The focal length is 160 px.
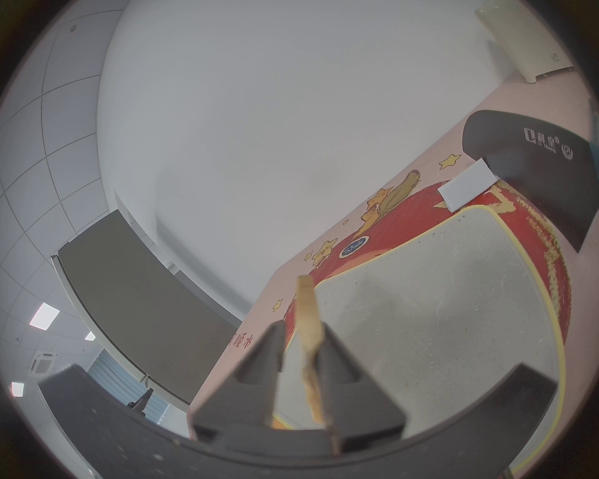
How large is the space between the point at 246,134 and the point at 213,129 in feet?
0.45

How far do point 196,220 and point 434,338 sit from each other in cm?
87.3

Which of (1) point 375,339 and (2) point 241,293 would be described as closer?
(1) point 375,339

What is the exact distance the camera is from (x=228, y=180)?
51.6 cm

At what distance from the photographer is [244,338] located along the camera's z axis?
36.3 centimetres

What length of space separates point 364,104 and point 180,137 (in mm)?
642

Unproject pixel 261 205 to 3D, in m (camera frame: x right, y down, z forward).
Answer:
(-0.123, -0.113, 0.524)

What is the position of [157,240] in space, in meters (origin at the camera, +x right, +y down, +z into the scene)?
(-1.158, 0.011, 1.068)

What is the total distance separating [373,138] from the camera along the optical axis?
1.016 ft

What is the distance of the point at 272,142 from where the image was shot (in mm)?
395

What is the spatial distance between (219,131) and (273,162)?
0.22m

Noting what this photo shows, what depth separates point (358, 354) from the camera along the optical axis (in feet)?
0.37

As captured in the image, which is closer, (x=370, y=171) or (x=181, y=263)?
(x=370, y=171)

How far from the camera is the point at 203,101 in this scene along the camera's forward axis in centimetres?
37.3

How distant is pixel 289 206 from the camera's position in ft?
1.60

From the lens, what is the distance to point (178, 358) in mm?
533

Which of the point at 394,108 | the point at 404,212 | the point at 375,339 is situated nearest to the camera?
the point at 375,339

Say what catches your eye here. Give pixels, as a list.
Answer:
- bread [306,311]
